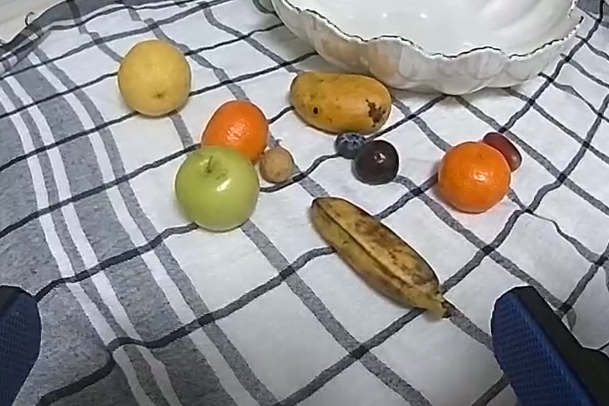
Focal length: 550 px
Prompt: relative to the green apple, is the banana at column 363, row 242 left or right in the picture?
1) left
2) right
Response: 2) right

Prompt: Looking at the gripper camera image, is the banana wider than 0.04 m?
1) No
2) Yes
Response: 1) No

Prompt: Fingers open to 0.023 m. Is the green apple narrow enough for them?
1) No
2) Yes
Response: 1) No

